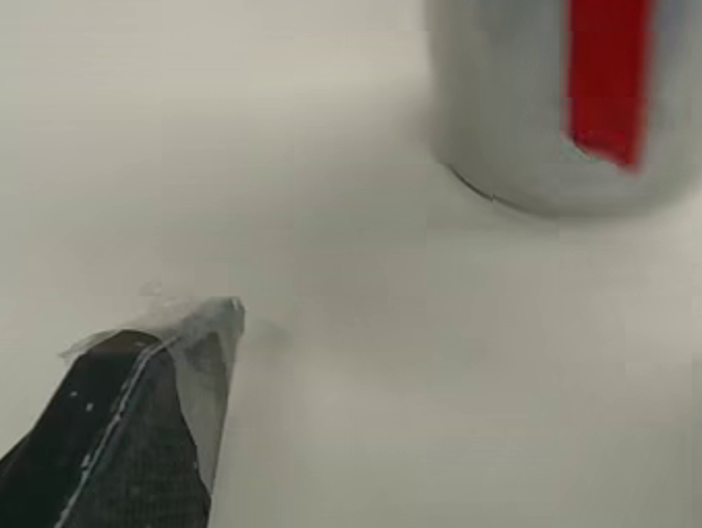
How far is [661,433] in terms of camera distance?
0.315ft

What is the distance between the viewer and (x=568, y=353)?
0.106 m

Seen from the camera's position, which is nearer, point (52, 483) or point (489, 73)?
point (52, 483)

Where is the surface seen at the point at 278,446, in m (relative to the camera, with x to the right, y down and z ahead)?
(-0.009, 0.022, 0.102)

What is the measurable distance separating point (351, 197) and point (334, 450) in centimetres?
4.5

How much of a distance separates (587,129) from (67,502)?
3.23 inches

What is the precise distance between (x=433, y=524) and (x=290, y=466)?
0.019 metres

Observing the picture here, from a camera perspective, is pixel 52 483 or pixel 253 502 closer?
pixel 52 483

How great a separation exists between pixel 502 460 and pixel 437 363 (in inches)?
0.65

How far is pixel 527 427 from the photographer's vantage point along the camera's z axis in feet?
0.326

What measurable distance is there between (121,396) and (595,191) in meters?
0.077

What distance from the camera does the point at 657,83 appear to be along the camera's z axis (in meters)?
0.106

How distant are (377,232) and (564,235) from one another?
28 mm

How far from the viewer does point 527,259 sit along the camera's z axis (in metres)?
0.117

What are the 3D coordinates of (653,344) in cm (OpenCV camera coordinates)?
(4.0, 1.1, 10.4)

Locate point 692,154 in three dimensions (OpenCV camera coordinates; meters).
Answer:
(0.051, -0.016, 0.117)

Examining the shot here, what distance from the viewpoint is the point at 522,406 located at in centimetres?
10.2

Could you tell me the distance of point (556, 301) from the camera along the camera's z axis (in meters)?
0.112

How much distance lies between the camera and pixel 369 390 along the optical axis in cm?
10.6

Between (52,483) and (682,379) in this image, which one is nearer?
(52,483)

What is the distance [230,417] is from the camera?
0.106 meters
